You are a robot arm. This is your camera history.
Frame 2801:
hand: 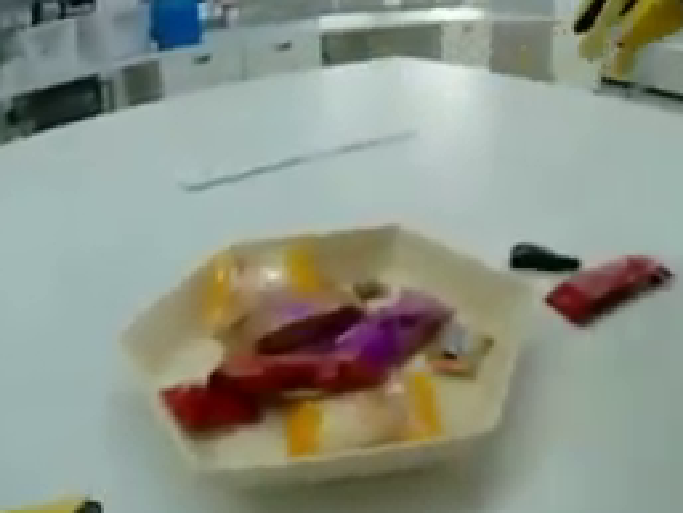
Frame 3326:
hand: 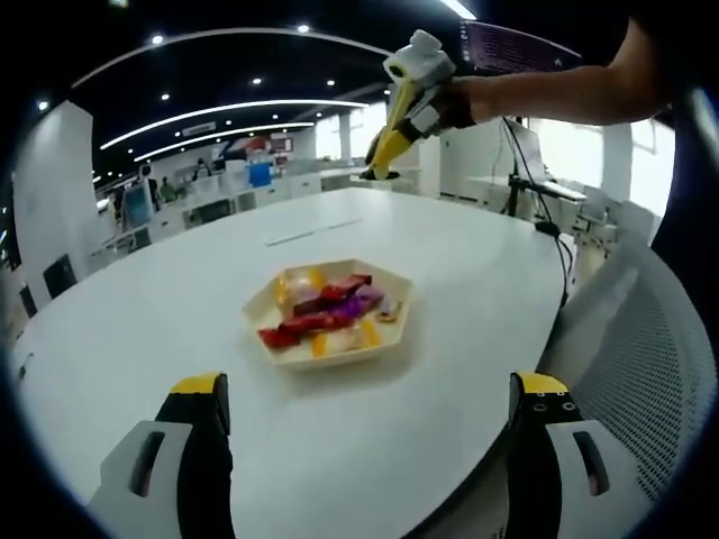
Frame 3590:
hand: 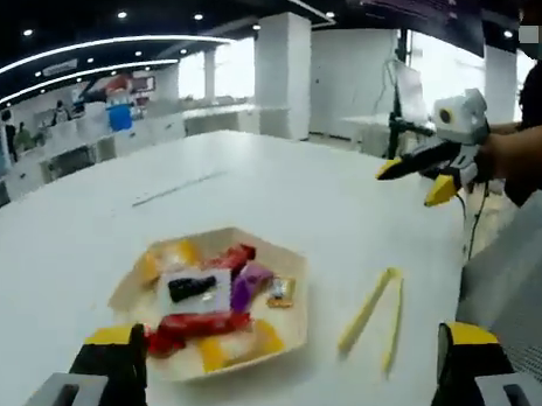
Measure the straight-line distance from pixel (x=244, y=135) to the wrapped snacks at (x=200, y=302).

101.8 centimetres

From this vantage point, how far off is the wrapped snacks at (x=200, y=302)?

21.4 centimetres

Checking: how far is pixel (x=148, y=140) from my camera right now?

221.7 centimetres

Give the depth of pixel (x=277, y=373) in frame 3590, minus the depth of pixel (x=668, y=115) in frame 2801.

-60.9 centimetres

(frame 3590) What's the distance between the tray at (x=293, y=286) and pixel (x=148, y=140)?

243.6 centimetres

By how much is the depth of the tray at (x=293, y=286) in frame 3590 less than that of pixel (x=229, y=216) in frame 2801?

24.8 centimetres

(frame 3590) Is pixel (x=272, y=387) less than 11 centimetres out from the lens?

no

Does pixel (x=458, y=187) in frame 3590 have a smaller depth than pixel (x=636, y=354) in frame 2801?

yes

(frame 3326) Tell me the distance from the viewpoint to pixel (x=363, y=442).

15.5 centimetres

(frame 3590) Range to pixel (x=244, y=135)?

114.3 centimetres

